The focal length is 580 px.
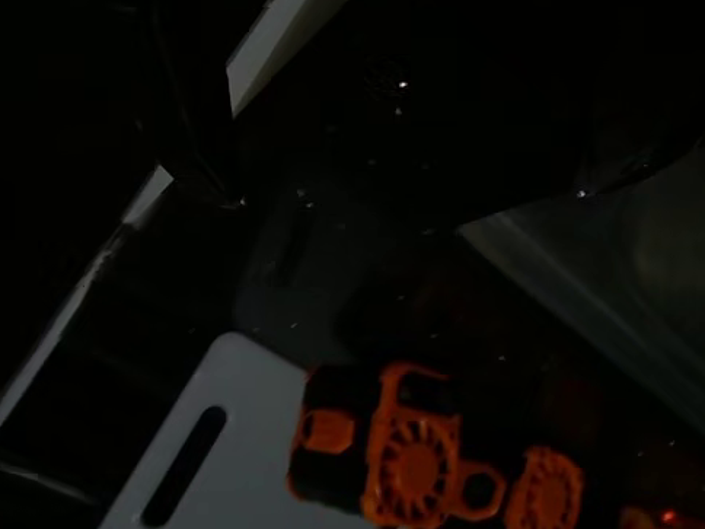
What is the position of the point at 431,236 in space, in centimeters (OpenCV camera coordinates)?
(3.5, -1.2, 25.3)

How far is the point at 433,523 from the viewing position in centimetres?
31.5

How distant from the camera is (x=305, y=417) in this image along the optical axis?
1.167 ft

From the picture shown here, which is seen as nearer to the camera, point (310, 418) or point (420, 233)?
point (420, 233)

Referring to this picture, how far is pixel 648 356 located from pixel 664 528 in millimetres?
197

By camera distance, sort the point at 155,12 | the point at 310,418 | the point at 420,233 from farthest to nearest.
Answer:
the point at 310,418 → the point at 420,233 → the point at 155,12

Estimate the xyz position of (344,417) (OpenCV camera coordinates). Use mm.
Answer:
(-5, 88, 333)

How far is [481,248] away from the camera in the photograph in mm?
256

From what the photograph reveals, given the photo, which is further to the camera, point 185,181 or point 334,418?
point 334,418

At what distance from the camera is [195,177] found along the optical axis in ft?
0.31

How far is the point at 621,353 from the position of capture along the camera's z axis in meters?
0.30

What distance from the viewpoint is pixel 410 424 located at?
0.32 metres

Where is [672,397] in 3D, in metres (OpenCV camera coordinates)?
(0.180, 0.075, 0.318)

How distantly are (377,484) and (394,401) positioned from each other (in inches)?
1.75

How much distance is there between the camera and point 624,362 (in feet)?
0.99

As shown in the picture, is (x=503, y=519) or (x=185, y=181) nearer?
(x=185, y=181)

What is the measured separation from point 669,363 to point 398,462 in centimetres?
15.6

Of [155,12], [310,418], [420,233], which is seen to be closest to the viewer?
[155,12]

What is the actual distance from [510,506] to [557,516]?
4.2cm

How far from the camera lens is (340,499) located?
32.4 cm

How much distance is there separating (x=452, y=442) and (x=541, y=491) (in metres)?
0.08

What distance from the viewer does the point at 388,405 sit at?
0.32 meters

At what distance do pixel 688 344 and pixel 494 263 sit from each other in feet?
0.42
